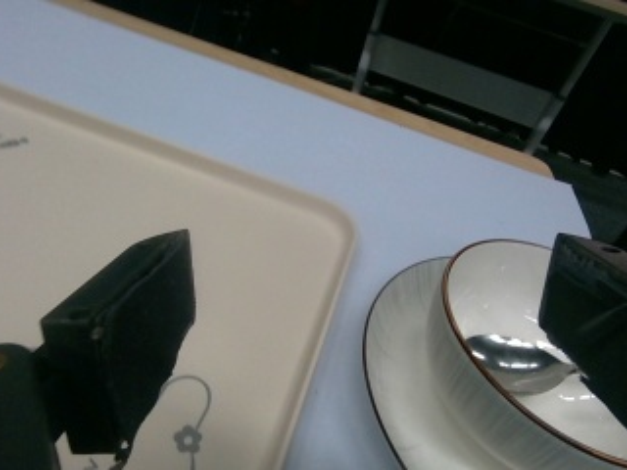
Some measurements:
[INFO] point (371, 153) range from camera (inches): 16
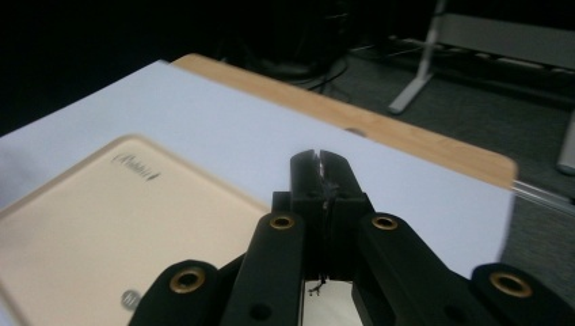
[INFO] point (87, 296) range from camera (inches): 13
